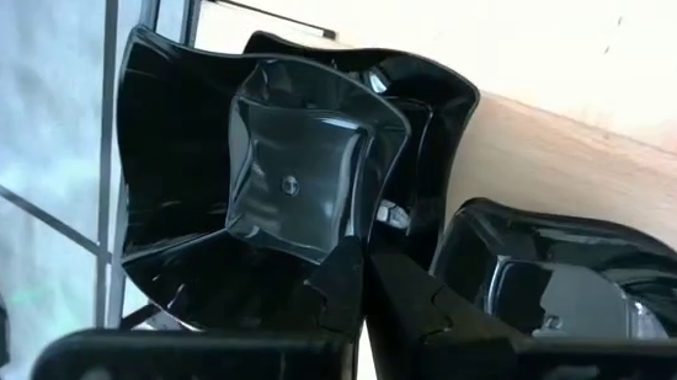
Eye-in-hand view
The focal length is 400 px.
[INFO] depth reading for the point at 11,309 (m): 2.32
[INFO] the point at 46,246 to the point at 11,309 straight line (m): 0.69
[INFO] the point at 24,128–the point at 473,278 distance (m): 2.48
